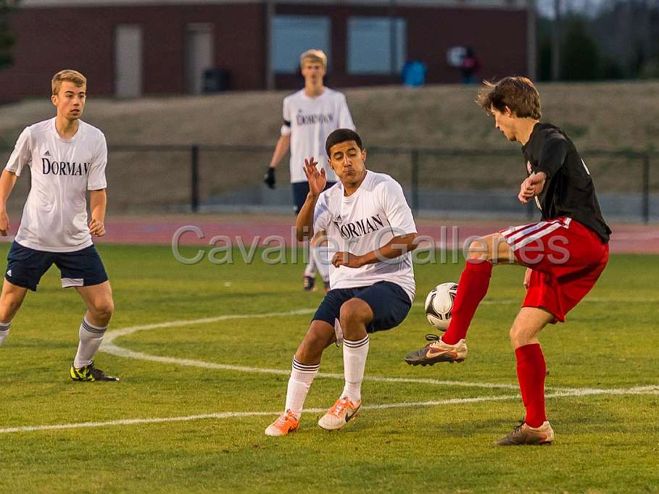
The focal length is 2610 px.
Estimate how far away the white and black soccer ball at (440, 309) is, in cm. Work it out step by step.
Opposite edges: (448, 282), (438, 330)
Actual size ~ 29.1 cm
Size in pixels = sqrt((448 - 438)**2 + (330 - 282)**2) = 49 px
Depth = focal length * actual size / size in pixels = 2610 * 29.1 / 49 = 1550.0 cm
